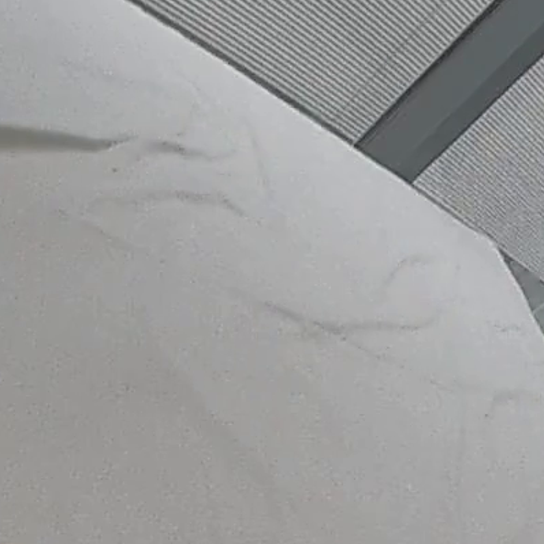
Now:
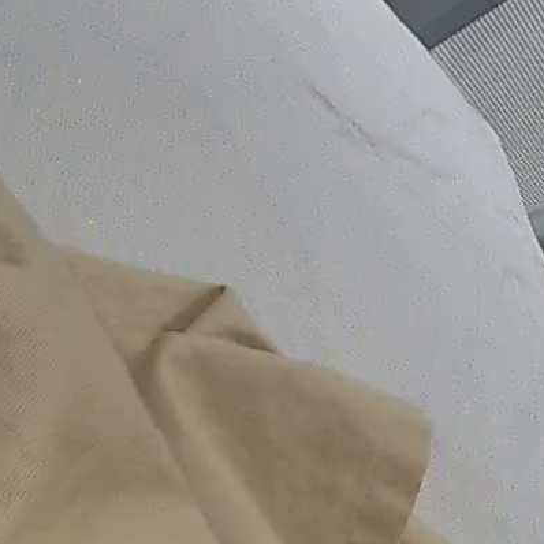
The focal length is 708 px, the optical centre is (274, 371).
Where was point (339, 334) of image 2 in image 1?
[301, 533]
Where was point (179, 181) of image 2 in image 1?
[150, 450]
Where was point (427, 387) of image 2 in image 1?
out of view
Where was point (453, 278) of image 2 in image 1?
[429, 431]
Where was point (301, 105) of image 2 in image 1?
[262, 325]
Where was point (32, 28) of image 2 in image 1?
[21, 362]
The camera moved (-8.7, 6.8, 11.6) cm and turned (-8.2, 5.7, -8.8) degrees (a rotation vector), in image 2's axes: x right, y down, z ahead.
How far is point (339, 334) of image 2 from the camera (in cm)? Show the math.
Same point in image 1: (301, 533)
Lens distortion: small
With the camera's turn undone = (301, 533) rotated by (8.2, -5.7, 8.8) degrees = (214, 426)
Parallax in x = 214 - 339 = -125 px
Pixels from centre = 214 - 274 = -60 px
Depth = (focal length * move right - pixels from centre * move ahead) / parallax = (708 * (-8.7) - (-60) * 11.6) / (-125) = (-6159.6 - (-696)) / (-125) = -5463.6 / (-125) = 43.7 cm
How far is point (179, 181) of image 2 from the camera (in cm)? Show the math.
Same point in image 1: (150, 450)
Lens distortion: small
With the camera's turn undone = (150, 450) rotated by (8.2, -5.7, 8.8) degrees = (74, 324)
Parallax in y = 324 - 181 = 143 px
Pixels from centre = 324 - 371 = -47 px
Depth = (focal length * move down - pixels from centre * move ahead) / parallax = (708 * 6.8 - (-47) * 11.6) / 143 = (4814.4 - (-545.2)) / 143 = 5359.6 / 143 = 37.5 cm
